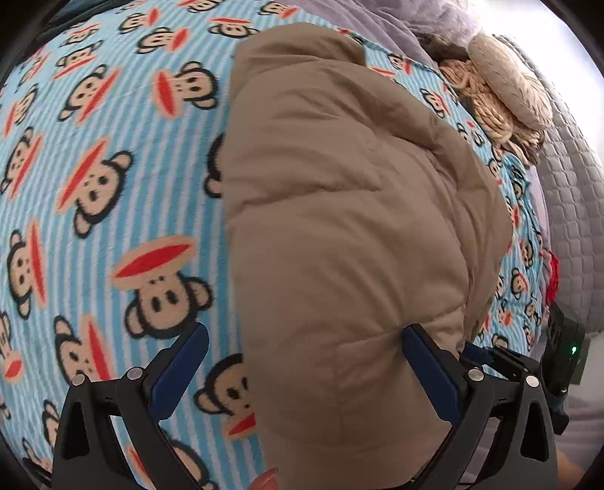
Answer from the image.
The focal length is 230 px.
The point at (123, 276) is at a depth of 5.8 inches.
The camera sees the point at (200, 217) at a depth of 7.2 inches.
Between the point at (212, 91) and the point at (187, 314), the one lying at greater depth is the point at (212, 91).
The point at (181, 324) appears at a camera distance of 6.3 inches.
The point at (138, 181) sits 6.4 inches from the camera.
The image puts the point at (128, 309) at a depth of 5.7 inches.
